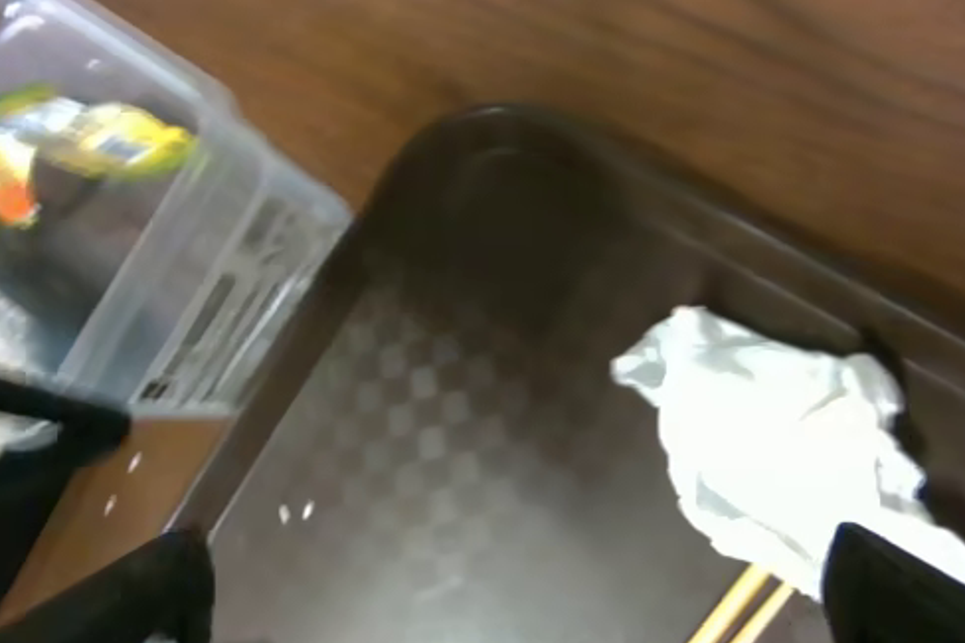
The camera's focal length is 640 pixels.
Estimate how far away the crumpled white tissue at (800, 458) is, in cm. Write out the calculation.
Physical span: about 7.8 cm
Edges: (684, 518), (903, 407)
Span in the image = sqrt((903 - 684)^2 + (518 - 407)^2) = 246 px
Depth = focal length * physical span / span in the image = 640 * 7.8 / 246 = 20.3 cm
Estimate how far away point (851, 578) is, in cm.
8.8
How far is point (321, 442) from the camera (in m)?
0.275
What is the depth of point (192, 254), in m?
0.228
